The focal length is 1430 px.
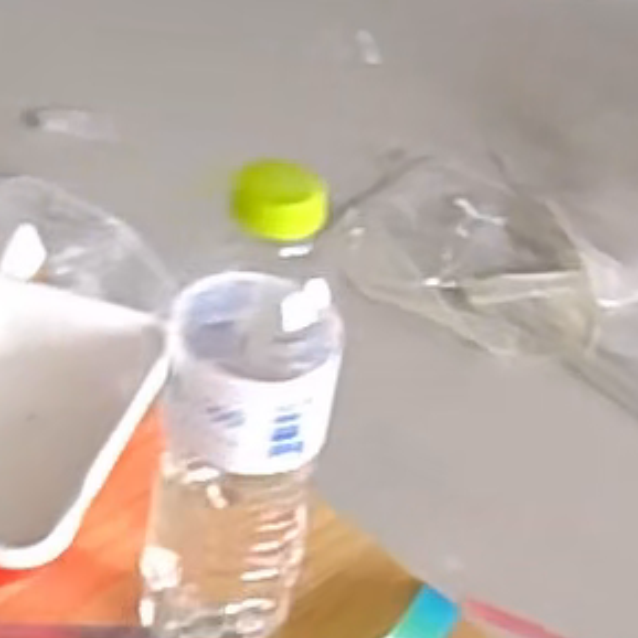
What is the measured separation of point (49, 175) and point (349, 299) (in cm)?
41.0

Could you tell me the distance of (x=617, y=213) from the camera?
76.45 inches

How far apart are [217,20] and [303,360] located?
1.75m

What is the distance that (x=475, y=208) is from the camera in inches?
72.36

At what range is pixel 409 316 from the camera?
64.35 inches

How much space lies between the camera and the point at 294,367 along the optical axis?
1.724 ft

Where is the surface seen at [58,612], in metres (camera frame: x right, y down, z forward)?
(-0.113, 0.128, 0.636)

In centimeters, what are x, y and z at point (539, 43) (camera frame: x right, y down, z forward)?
(34.6, -43.2, 222.2)

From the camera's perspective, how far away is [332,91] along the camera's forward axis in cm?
206.8

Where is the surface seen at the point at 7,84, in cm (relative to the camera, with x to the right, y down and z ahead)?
(-43.1, -32.5, 199.8)

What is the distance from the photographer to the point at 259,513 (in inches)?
25.10

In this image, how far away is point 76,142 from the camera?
1.84m

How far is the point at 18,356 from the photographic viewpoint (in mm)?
712

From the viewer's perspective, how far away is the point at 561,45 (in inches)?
87.43

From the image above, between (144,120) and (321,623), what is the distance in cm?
141.9

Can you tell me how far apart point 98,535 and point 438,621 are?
15.8 cm
